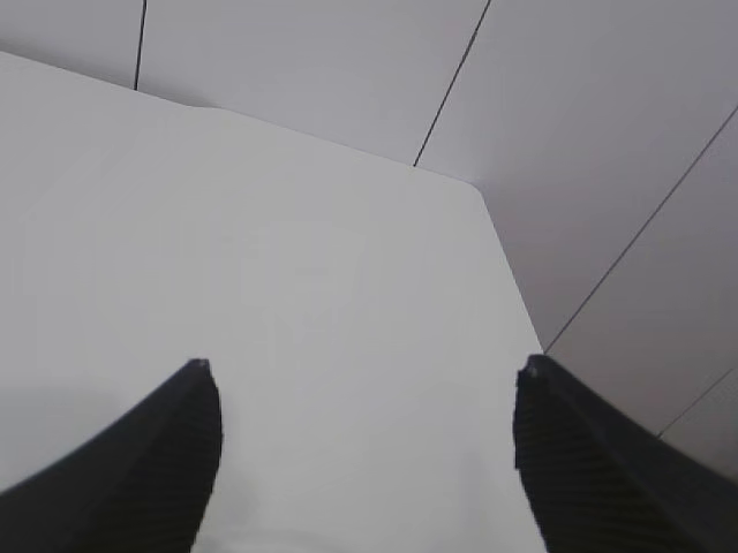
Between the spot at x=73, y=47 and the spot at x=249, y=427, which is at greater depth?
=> The spot at x=73, y=47.
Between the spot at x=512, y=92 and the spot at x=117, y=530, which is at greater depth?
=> The spot at x=512, y=92.
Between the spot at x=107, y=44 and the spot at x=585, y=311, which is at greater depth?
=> The spot at x=585, y=311.
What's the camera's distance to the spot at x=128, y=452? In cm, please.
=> 8.2 centimetres.
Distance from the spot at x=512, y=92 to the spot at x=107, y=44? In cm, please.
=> 52.5 centimetres.
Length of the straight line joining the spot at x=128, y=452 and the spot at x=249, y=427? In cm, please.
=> 35.6 centimetres.
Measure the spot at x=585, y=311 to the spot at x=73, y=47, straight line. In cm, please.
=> 88.9 centimetres.
